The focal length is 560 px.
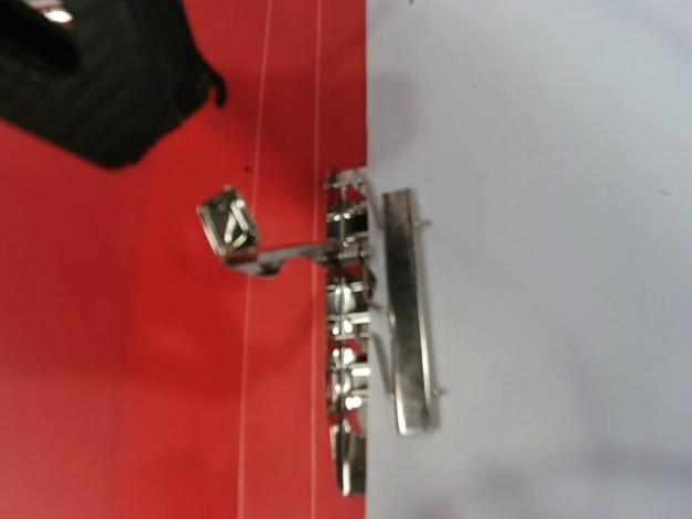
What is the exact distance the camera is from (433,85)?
192 mm

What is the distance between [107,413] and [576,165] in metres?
0.164

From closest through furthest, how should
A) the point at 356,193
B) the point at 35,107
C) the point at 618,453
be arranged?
the point at 35,107 < the point at 618,453 < the point at 356,193

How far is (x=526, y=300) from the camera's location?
154mm

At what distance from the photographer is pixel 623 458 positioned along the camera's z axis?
131 mm

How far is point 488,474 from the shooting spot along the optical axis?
137 mm

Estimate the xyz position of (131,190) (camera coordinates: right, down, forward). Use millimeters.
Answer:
(-73, -24, 183)

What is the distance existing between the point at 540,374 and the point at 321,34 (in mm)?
146

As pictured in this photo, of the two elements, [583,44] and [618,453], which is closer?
[618,453]

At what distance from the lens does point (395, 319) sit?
0.501 feet

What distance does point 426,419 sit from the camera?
141 mm

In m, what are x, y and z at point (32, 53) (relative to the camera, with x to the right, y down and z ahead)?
(-0.049, -0.032, 0.078)

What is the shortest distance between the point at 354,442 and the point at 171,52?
4.29 inches

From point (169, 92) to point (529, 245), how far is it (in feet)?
0.383

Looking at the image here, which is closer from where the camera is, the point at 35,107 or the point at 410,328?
the point at 35,107

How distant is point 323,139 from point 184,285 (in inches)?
2.66

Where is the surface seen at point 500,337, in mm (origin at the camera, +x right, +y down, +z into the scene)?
(42, 21, 150)

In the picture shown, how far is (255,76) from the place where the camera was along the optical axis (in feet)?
0.662

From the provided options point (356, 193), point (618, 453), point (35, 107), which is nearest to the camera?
point (35, 107)

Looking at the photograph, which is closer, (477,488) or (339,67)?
(477,488)

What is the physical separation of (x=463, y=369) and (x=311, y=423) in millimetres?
45

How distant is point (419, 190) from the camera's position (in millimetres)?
172

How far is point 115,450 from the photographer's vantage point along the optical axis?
15.1 cm
